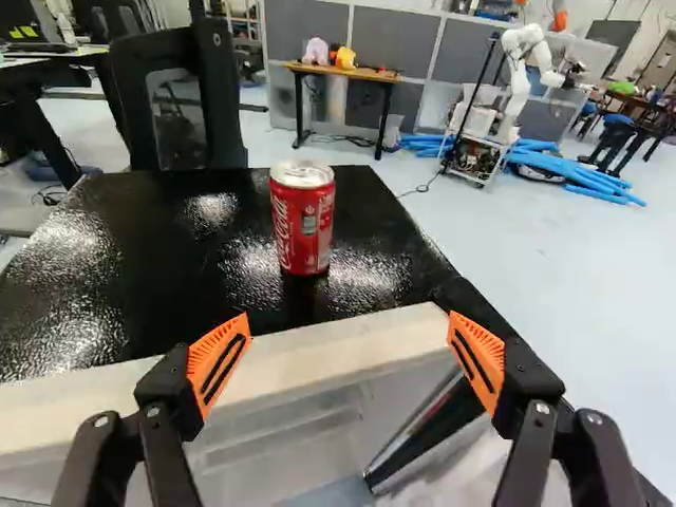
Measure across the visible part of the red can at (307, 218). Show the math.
Real size: about 5.4 cm
Edge pixels: (273, 218), (332, 218)
Size in pixels = 332 - 273 = 59 px
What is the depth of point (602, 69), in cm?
266.2
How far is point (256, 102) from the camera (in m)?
3.885
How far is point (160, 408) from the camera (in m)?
0.103
